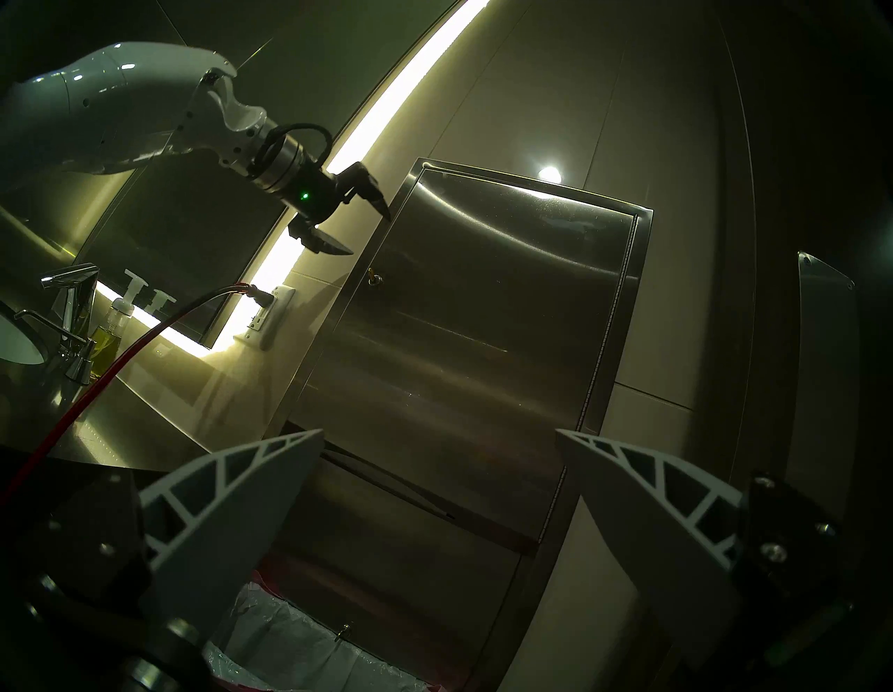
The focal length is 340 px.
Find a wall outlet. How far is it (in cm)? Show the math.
Pixel: (262, 330)
Endpoints: (249, 345), (294, 289)
Apparent size = √((294 − 249)² + (345 − 289)²) = 72 px
True size ≈ 12.2 cm
Depth = focal length × true size / apparent size = 340 × 12.2 / 72 = 57.6 cm
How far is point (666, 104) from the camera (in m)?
0.608
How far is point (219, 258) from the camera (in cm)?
56.8
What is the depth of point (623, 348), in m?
0.458
